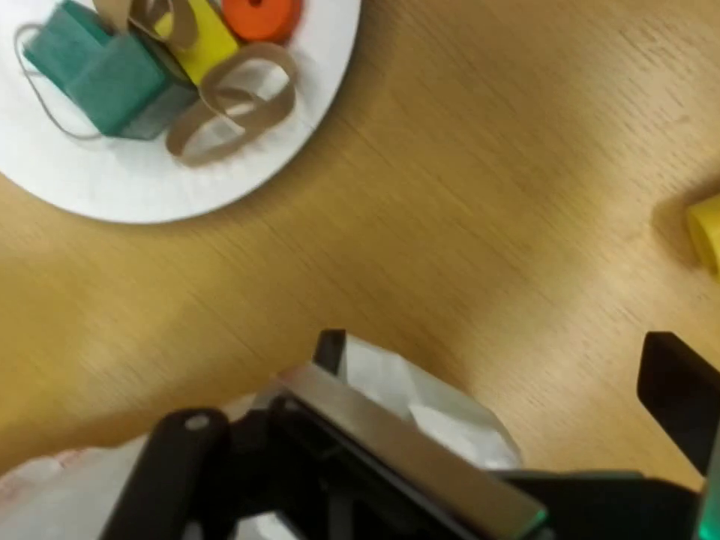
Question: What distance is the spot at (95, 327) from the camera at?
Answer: 30.9 cm

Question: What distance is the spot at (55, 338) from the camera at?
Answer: 31.5 cm

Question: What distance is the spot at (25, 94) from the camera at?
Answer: 28.3 cm

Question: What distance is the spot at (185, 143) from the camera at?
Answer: 27.5 cm

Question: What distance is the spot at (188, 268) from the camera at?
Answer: 29.2 cm

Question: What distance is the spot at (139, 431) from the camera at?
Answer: 31.7 cm

